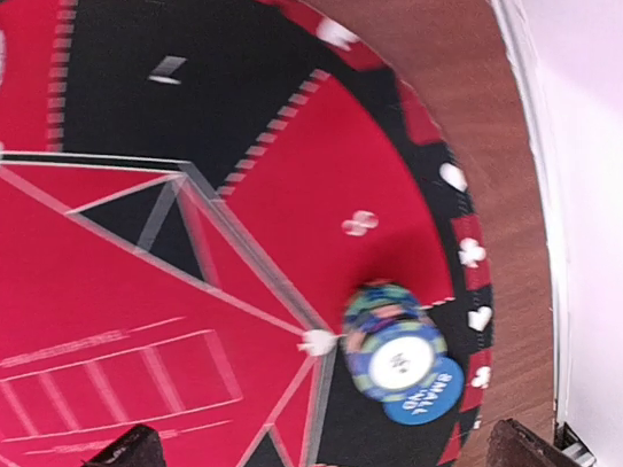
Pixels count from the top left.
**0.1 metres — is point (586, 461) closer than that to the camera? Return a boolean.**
false

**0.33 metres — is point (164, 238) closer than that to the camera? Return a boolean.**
true

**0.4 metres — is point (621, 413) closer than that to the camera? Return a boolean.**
true

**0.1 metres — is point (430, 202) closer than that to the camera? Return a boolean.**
false

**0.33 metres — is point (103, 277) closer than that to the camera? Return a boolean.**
true

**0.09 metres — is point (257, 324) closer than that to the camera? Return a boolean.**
false

